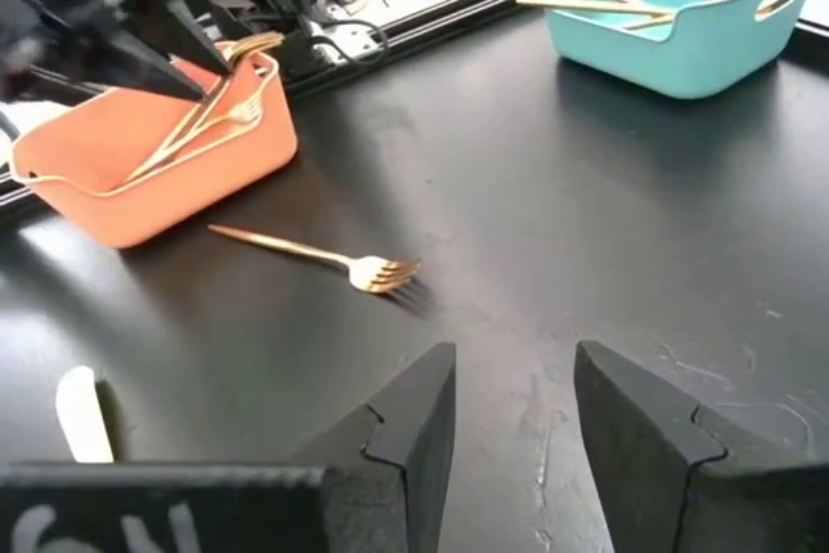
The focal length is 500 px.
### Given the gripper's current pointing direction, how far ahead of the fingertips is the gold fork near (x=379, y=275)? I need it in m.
about 0.211 meters

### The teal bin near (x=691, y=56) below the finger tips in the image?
no

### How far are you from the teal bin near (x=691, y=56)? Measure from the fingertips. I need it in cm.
about 34.4 centimeters

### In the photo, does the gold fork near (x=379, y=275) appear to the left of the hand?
yes

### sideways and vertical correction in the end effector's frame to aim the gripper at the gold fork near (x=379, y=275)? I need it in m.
0.069 meters to the left, 0.057 meters down

